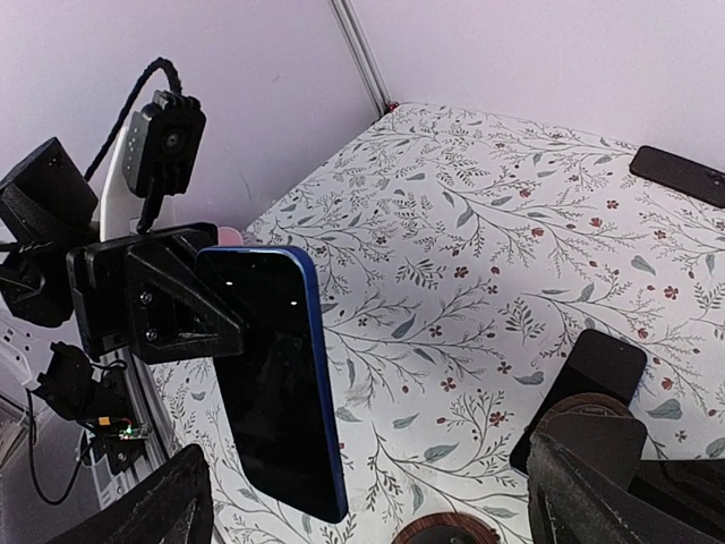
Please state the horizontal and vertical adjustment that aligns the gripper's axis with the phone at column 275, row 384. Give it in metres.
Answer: Left by 0.040 metres, then down by 0.028 metres.
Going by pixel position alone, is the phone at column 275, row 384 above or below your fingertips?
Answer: Above.
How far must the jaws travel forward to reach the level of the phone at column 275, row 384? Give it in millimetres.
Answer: About 63 millimetres.
